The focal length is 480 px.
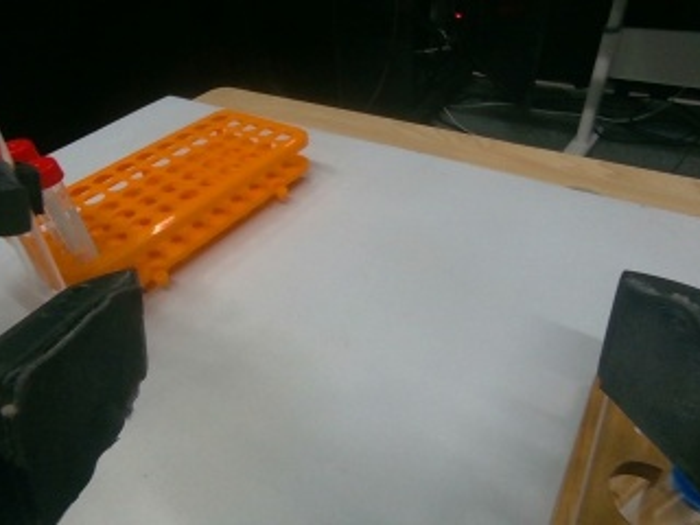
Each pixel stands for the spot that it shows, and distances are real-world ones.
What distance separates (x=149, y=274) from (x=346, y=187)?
0.636ft

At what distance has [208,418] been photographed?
0.881ft

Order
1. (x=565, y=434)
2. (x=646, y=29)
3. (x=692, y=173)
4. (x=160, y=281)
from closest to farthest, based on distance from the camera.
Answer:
1. (x=565, y=434)
2. (x=160, y=281)
3. (x=646, y=29)
4. (x=692, y=173)

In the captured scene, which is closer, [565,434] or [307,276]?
[565,434]

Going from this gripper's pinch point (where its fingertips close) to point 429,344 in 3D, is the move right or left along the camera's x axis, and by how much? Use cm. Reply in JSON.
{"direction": "right", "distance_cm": 4.7}

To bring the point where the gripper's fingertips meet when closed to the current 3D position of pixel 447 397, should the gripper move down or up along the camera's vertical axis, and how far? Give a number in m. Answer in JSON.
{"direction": "down", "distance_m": 0.069}

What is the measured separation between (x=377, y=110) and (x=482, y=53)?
59.5 centimetres

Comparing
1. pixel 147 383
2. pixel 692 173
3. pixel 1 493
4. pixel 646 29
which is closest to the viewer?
pixel 1 493

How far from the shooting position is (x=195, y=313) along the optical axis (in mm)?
333

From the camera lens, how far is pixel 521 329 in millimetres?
305

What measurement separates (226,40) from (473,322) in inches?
61.31

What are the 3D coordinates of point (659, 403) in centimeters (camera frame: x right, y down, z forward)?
(4.8, 2.2, 7.6)

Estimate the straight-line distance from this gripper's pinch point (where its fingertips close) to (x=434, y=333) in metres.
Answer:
0.204

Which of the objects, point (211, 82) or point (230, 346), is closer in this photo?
point (230, 346)

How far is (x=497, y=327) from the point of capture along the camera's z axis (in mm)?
307

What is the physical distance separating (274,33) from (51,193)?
5.021ft

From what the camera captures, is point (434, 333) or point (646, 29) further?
point (646, 29)

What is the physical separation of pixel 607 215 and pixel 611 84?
1887 mm

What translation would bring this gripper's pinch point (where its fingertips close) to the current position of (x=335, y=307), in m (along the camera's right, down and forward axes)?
(-0.012, 0.025, 0.217)

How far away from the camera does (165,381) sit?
289mm

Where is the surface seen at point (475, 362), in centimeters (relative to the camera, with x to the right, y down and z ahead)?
(7.5, 5.9, 28.8)

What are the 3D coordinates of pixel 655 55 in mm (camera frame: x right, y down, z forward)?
(899, -611, 1446)

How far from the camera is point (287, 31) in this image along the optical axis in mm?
1587

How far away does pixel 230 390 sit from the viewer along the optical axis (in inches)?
11.11

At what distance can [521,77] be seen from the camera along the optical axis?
5.391ft

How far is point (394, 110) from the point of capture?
171.1 cm

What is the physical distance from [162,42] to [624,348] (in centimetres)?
152.7
